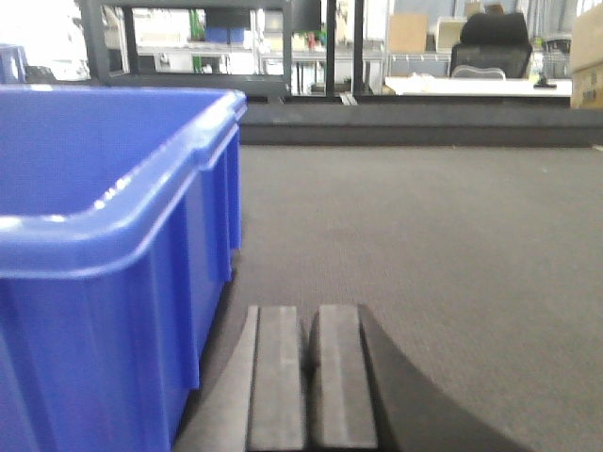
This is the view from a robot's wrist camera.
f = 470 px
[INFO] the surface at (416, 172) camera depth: 81.9 centimeters
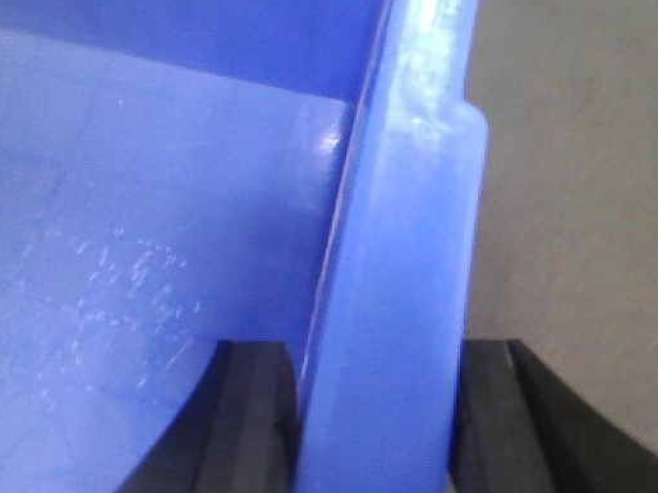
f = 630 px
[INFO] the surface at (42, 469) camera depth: 25.4 centimeters
